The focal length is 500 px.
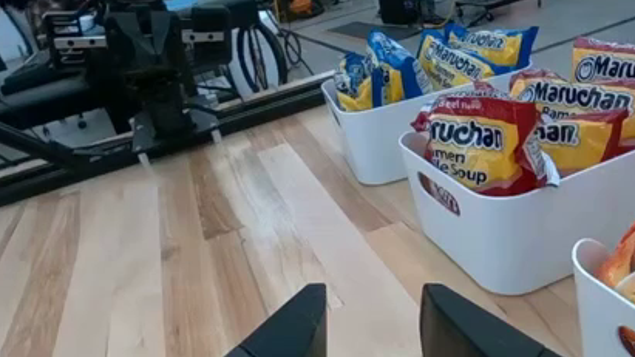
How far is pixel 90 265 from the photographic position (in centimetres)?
49.0

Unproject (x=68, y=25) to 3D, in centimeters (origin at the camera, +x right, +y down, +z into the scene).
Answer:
(-25.9, -15.8, 53.4)

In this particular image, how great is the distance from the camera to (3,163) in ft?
2.642

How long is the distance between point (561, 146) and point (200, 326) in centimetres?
28.3

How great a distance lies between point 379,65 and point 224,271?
244 millimetres

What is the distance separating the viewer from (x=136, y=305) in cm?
41.0

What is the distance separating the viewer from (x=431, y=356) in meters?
0.090

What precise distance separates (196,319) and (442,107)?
0.237 meters

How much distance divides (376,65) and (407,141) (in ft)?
0.448

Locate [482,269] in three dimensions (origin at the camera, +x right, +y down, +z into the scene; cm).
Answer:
(11.2, 6.2, 33.0)

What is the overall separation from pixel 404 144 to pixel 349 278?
0.112m

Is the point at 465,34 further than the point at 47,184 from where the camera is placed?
No

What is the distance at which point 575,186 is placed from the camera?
29.4 centimetres

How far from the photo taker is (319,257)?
41.3 cm

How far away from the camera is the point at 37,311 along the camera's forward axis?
1.423 feet

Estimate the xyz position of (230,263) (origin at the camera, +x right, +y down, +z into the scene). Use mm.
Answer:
(-76, 75, 436)

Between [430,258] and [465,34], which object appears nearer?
[430,258]

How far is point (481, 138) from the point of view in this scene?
304mm

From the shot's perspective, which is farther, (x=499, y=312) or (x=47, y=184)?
(x=47, y=184)

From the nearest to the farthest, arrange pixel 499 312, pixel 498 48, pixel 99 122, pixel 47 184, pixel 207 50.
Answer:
pixel 499 312 → pixel 498 48 → pixel 207 50 → pixel 47 184 → pixel 99 122

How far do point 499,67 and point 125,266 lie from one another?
0.412 meters

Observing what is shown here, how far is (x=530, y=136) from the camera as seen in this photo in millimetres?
286

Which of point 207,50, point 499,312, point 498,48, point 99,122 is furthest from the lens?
point 99,122
